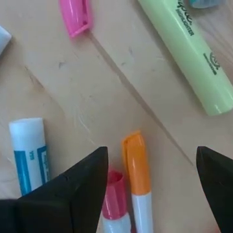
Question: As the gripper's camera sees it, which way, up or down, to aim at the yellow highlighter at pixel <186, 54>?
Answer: up

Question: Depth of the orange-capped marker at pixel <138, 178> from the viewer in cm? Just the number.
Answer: 12.2

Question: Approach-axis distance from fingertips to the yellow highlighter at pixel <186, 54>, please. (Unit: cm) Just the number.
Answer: 1.6

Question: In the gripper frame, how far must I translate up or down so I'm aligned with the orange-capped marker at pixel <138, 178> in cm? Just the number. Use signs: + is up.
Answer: -2.0

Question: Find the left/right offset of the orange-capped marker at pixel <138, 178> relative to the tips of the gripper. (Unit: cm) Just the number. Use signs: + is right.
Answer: -0.7

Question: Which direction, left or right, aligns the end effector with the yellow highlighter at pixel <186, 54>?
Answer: right

